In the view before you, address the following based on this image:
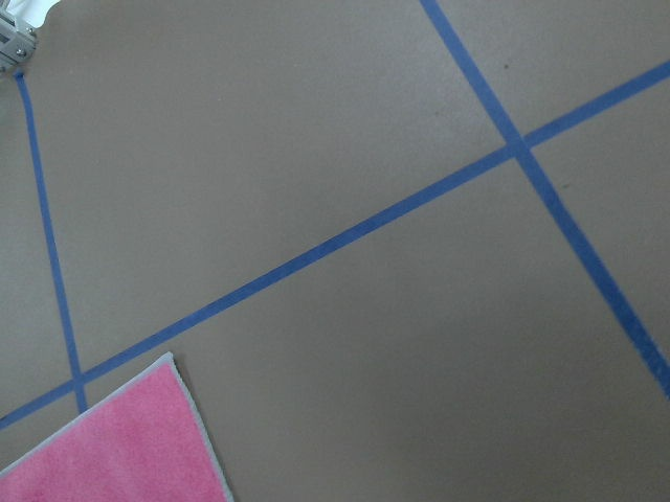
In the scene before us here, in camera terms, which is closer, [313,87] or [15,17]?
[313,87]

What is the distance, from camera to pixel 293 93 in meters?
0.39

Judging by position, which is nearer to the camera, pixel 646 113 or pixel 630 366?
pixel 630 366

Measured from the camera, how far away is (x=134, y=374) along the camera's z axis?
1.280 feet

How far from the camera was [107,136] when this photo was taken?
465mm

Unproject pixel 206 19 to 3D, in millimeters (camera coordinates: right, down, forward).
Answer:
(-119, -214, 448)

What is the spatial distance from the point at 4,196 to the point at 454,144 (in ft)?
1.52

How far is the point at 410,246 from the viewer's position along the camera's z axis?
0.33m

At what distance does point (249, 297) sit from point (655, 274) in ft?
0.86

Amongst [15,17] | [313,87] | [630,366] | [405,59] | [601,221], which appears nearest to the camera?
[630,366]

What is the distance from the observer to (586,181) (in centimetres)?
29.3

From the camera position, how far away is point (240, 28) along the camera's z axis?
0.43 metres

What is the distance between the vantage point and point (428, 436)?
296 millimetres

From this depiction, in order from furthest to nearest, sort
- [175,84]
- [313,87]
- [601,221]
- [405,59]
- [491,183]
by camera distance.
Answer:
1. [175,84]
2. [313,87]
3. [405,59]
4. [491,183]
5. [601,221]

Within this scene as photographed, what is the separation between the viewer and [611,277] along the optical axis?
277 millimetres

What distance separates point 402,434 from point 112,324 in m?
0.26

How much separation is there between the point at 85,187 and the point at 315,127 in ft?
0.79

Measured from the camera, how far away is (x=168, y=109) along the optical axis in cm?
44.1

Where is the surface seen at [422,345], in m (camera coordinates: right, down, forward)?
(0.056, 0.062, 0.309)

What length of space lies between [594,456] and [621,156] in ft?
0.57

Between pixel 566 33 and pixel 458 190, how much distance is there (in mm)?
125

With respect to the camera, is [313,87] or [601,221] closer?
[601,221]

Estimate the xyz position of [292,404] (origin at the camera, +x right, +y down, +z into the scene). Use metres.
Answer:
(-0.029, 0.107, 0.334)
